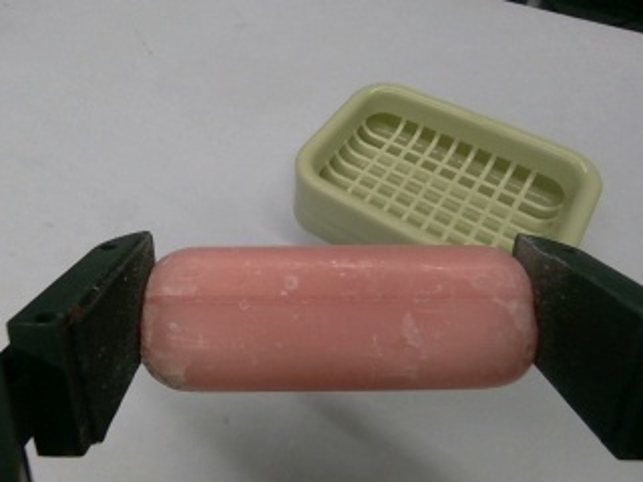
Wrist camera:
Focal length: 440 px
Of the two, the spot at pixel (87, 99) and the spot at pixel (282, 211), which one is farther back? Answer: The spot at pixel (87, 99), I'd say.
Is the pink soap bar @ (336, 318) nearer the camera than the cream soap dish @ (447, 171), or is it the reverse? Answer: Should be the pink soap bar.
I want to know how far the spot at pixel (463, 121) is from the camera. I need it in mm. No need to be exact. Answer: Approximately 219 millimetres.
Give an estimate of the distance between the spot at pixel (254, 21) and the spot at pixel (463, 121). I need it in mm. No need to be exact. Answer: About 195 millimetres apart.
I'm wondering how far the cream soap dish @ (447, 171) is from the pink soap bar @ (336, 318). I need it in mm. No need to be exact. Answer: They're about 160 millimetres apart.
